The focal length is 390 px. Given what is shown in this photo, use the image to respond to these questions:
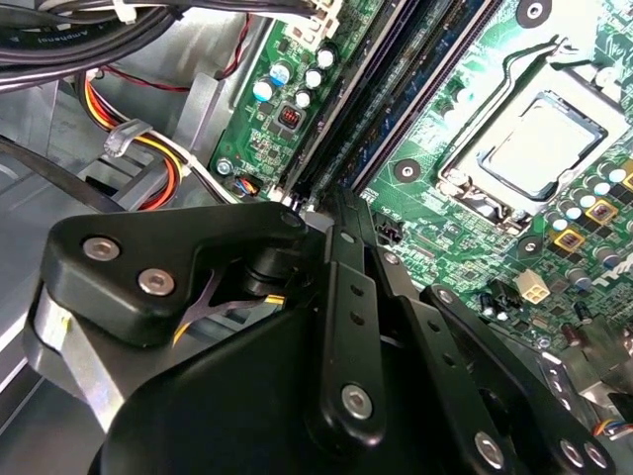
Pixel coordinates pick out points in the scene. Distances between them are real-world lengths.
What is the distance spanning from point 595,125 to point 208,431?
0.177 meters

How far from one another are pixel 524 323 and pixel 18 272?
23.3 centimetres

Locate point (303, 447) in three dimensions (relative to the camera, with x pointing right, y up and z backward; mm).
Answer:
(-2, -33, -60)

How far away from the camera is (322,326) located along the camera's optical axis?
3.18 inches

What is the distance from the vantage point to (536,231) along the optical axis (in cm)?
18.9

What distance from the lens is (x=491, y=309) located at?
8.10 inches

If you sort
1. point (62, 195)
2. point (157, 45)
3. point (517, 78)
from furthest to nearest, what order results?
1. point (157, 45)
2. point (517, 78)
3. point (62, 195)

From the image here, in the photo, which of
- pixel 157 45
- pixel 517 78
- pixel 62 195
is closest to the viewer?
pixel 62 195

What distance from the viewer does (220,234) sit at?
0.096 m

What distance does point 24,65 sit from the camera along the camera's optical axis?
0.107 meters

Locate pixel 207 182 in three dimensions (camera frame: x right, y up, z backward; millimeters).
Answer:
(-49, 24, -179)

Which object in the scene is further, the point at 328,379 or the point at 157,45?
the point at 157,45

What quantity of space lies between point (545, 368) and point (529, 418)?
177 mm

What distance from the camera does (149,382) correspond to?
0.061 m

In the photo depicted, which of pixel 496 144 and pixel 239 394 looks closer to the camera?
pixel 239 394

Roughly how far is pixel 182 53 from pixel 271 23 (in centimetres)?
4.7

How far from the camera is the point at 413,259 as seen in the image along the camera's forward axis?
206 mm

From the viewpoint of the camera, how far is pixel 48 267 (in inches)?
2.81

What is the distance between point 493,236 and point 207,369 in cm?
16.8

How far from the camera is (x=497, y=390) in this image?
0.099m

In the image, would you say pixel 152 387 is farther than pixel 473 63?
No

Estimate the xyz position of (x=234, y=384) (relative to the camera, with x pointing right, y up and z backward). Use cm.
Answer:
(-1.3, -2.5, -6.5)

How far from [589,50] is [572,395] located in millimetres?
182
